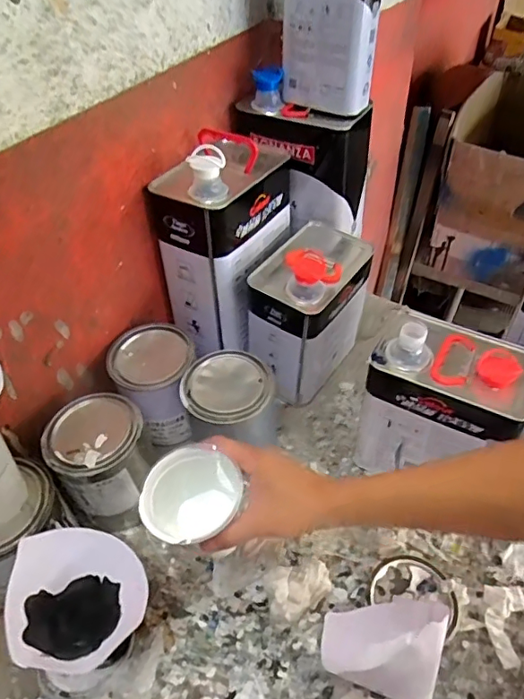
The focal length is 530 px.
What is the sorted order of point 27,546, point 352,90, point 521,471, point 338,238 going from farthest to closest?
point 338,238 → point 352,90 → point 27,546 → point 521,471

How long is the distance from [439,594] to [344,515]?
20.0 centimetres

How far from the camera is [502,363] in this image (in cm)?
52.7

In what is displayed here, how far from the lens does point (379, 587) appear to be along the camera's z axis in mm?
569

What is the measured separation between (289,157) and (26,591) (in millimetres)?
553

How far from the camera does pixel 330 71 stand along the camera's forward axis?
0.625 metres

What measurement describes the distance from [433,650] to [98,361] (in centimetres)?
46.5

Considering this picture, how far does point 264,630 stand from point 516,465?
1.040 ft

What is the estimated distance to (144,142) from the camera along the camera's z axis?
58.8 cm

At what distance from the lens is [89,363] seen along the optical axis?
0.643m

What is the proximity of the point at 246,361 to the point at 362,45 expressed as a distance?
1.313 ft

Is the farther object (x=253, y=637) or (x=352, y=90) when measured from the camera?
(x=352, y=90)

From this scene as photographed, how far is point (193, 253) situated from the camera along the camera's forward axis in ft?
2.086

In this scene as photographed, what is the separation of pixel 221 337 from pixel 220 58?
0.347m

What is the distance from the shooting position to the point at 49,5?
0.441m

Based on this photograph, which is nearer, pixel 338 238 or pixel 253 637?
pixel 253 637

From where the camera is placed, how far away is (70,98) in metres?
0.492

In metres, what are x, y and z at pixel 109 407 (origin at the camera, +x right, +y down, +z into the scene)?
(-0.169, 0.064, 0.597)

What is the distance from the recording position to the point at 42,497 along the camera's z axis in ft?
1.740

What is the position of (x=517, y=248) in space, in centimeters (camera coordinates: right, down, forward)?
(48.5, -19.2, 98.5)

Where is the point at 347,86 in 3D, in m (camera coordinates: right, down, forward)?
(0.106, -0.324, 0.637)

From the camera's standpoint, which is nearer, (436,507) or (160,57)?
(436,507)

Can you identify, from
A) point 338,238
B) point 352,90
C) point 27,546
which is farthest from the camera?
point 338,238
